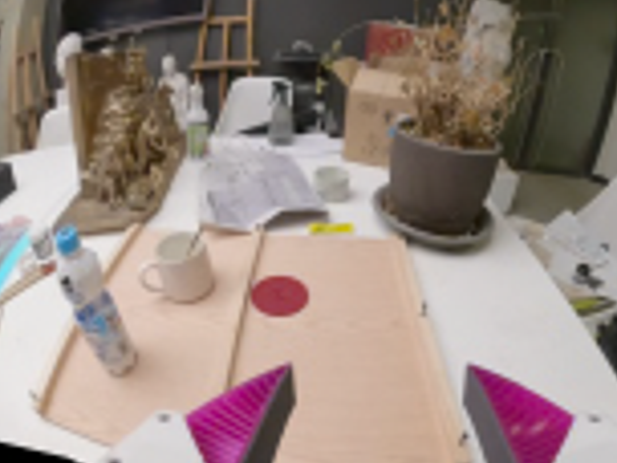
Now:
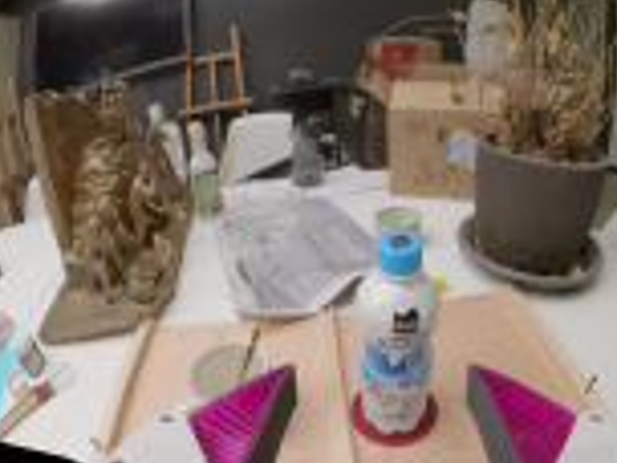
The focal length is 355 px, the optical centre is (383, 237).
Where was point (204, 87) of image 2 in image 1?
[217, 45]
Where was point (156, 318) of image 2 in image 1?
[143, 223]
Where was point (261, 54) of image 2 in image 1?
[273, 22]
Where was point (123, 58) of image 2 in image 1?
[145, 10]
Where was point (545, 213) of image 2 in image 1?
[431, 183]
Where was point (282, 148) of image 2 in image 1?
[274, 110]
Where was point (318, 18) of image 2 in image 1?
out of view
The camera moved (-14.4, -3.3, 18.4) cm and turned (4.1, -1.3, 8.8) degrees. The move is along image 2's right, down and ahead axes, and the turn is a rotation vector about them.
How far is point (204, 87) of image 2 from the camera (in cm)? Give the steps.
Same point in image 1: (217, 45)
Lens distortion: too large to triangulate
Estimated depth ≈ 201.3 cm
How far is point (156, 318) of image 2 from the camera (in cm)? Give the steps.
Same point in image 1: (143, 223)
Lens distortion: too large to triangulate
Estimated depth ≈ 45.4 cm
